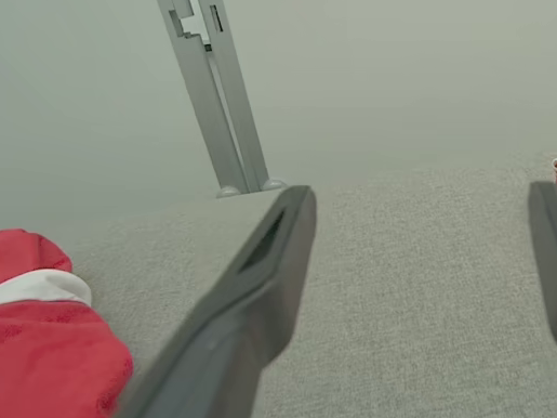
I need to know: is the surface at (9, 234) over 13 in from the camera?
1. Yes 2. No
1

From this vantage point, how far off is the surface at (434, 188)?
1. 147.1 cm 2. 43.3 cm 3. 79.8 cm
2

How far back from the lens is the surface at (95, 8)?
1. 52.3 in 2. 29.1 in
2

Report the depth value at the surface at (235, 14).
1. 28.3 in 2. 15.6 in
1

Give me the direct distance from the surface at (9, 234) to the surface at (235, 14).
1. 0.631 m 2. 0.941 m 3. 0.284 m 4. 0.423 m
4

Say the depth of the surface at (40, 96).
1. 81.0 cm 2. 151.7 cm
1

